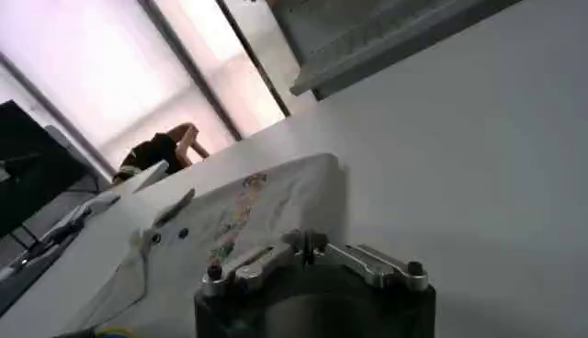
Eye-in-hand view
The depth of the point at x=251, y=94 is 183.3 cm.
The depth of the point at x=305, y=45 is 139.4 cm.
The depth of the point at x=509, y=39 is 36.6 cm.
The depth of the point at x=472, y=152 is 24.1 cm.
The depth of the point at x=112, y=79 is 200.4 cm.
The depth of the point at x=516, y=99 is 26.4 cm.
